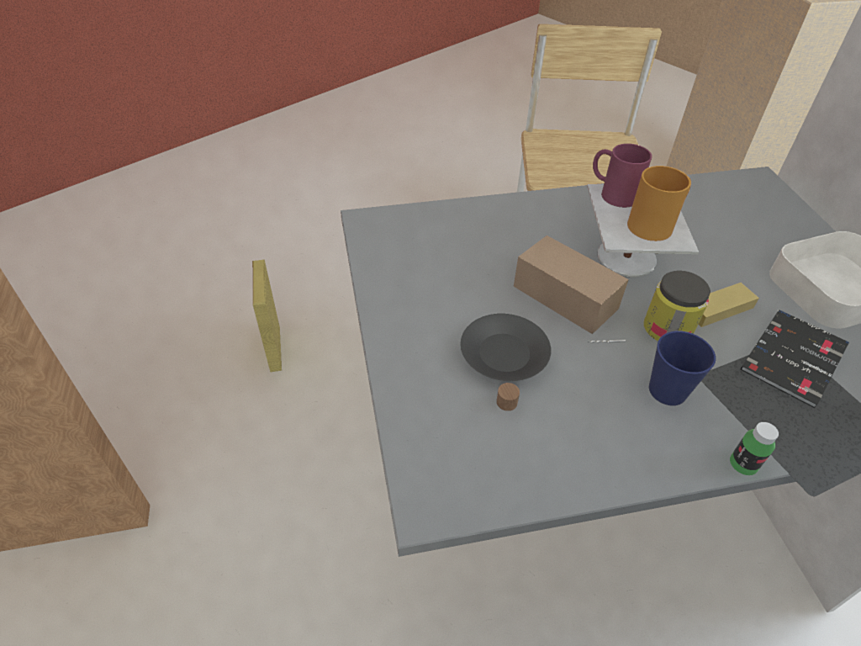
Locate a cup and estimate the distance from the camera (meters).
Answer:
(682, 357), 1.043 meters

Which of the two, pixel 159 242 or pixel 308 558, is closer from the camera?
pixel 308 558

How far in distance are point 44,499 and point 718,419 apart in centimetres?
156.3

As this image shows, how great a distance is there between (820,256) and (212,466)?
5.544 ft

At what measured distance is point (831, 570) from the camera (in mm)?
1594

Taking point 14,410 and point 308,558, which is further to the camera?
point 308,558

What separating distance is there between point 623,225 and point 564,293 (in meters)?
0.189

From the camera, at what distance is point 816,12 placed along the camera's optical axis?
2.009 m

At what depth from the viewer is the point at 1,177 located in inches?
104.95

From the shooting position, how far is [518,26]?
169.23 inches

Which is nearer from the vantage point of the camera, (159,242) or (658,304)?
(658,304)

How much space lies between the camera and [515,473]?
0.943 m

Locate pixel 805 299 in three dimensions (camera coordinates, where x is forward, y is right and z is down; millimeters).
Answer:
(1193, 716, -44)

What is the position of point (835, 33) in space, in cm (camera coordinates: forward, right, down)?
(207.7, 134.7, -96.4)

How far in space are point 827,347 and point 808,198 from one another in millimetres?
556

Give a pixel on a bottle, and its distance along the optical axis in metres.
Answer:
(754, 448), 0.908 metres

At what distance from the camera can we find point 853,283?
125.4 cm

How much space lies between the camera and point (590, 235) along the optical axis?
1.348 meters

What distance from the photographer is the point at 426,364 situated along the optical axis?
3.571 feet
